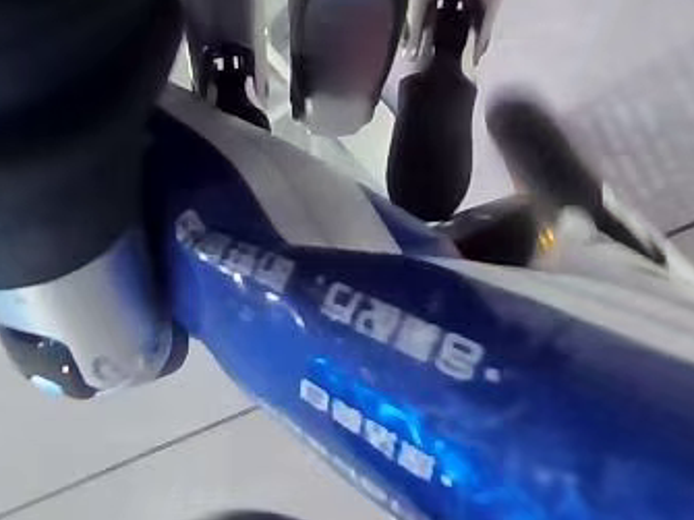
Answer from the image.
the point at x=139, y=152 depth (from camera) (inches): 2.9
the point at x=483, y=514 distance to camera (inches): 2.7
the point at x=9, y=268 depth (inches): 2.8
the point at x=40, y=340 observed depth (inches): 3.3
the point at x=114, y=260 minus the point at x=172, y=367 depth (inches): -0.9
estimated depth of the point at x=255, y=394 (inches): 3.4
